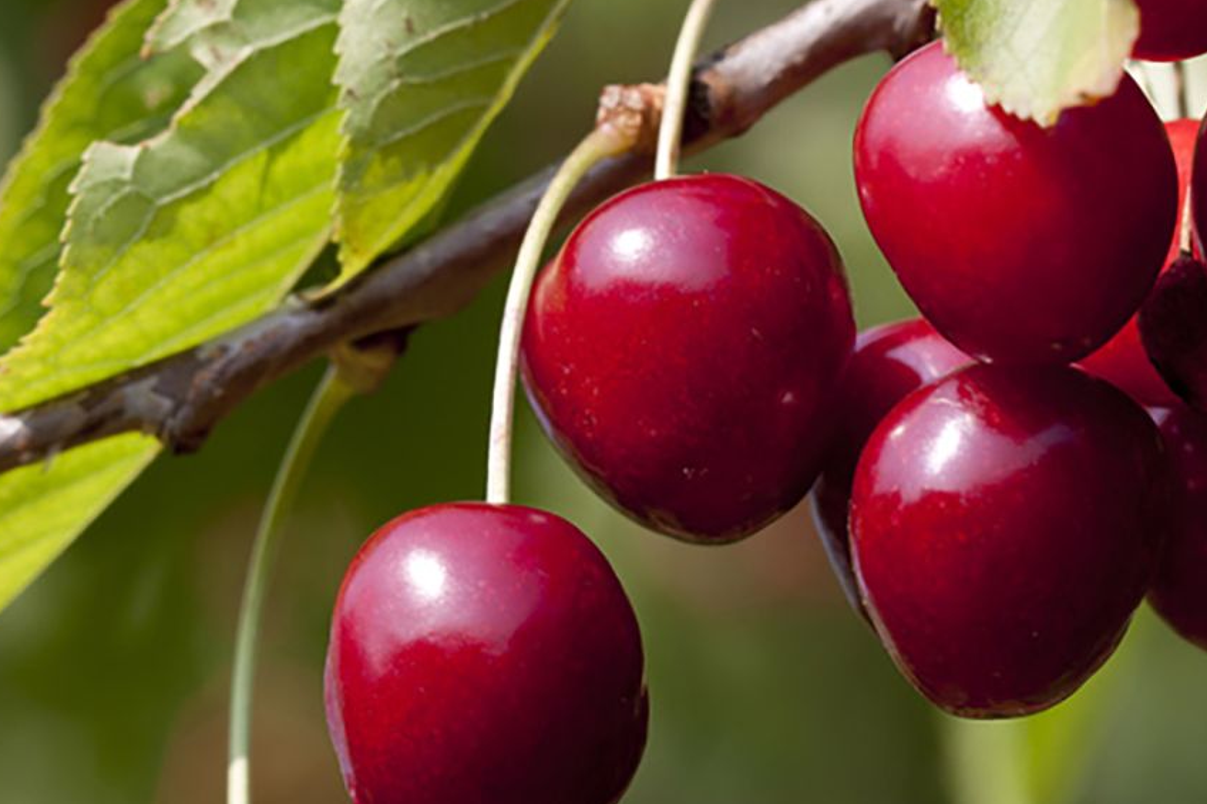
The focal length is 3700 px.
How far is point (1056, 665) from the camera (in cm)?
21.7
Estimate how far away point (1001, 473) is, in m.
0.212
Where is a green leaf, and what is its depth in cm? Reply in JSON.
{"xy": [51, 167], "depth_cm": 25.7}
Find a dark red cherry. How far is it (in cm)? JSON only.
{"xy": [481, 688], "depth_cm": 21.6}
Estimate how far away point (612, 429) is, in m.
0.219
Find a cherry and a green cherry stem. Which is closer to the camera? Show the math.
Cherry: pixel (692, 355), depth ≈ 21.7 cm
Green cherry stem: pixel (259, 582), depth ≈ 26.2 cm
Compare the depths: 21.7 < 26.2
Answer: cherry
